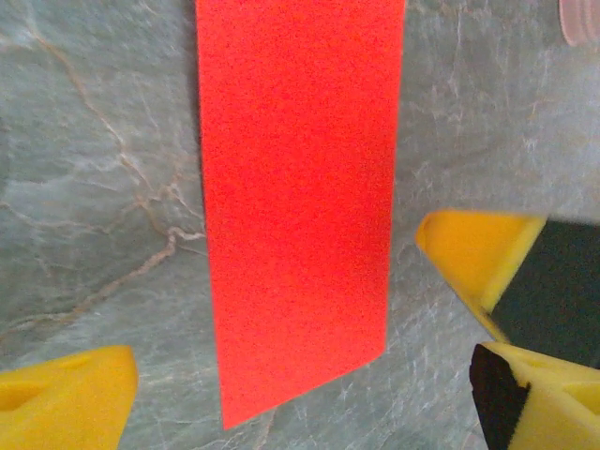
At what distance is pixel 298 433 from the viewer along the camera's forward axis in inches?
7.07

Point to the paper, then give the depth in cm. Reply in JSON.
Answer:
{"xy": [295, 187], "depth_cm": 15.4}

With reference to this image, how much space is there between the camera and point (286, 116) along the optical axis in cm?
14.6

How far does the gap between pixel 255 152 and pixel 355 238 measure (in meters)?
0.07

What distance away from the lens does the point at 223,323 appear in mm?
142

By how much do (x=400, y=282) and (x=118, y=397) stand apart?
6.53 inches

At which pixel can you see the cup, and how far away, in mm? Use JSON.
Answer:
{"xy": [581, 19], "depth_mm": 308}

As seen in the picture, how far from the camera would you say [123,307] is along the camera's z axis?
0.12m

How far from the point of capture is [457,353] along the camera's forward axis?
282 mm

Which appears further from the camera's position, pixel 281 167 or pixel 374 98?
pixel 374 98

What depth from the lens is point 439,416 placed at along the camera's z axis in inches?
11.00

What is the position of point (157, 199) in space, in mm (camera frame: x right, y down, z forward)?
(-45, -9, 119)

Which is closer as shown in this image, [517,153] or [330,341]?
[330,341]

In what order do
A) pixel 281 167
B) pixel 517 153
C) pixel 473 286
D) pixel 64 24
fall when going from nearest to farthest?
pixel 64 24, pixel 473 286, pixel 281 167, pixel 517 153

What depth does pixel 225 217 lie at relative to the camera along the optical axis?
0.14 m

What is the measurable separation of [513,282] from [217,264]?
9.9 centimetres

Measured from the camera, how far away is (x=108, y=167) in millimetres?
109

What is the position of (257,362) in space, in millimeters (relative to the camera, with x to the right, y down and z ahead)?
(-16, 58, 156)

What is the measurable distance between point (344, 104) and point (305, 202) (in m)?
0.05
